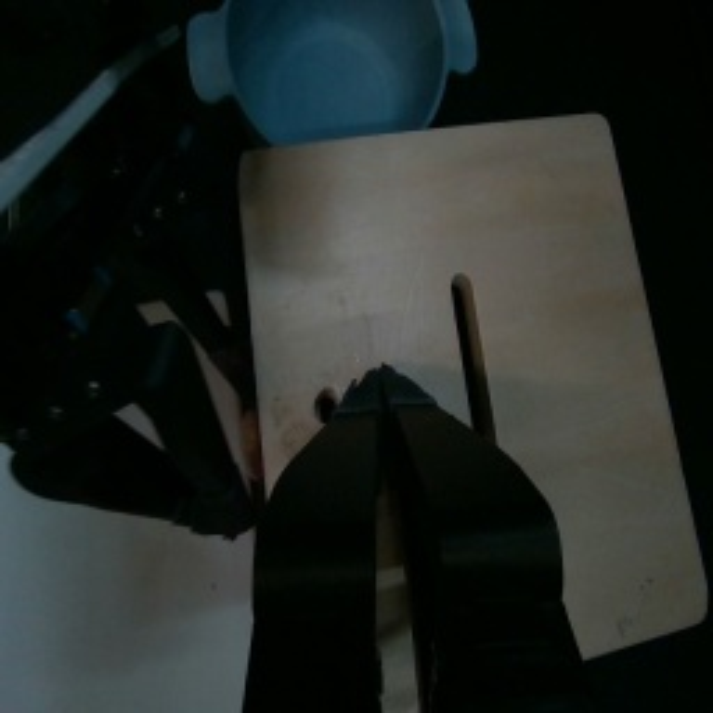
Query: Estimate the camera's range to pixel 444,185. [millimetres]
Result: 158 millimetres
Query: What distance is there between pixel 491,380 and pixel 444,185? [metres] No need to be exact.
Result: 0.06 metres
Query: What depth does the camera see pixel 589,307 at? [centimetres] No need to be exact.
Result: 16 centimetres
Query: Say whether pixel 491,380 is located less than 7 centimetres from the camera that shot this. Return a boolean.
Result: False
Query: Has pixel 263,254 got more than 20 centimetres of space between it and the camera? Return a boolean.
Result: False
